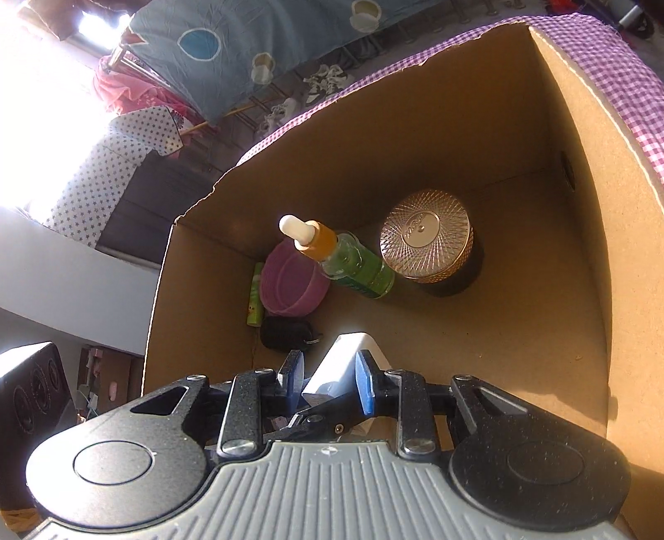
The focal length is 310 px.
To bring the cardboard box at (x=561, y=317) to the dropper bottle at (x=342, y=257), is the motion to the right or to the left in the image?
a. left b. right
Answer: a
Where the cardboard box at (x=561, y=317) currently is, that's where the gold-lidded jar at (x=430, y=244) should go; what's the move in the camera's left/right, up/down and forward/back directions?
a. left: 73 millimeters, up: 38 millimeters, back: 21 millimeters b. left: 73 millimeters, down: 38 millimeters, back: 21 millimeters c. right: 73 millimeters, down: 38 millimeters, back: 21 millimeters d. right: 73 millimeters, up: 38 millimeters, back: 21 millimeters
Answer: c
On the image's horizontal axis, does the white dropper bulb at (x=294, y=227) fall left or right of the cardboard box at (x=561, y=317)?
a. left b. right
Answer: a
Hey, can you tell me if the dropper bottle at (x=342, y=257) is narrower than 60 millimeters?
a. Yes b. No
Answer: a
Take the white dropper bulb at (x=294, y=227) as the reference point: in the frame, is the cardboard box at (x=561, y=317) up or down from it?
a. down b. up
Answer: a
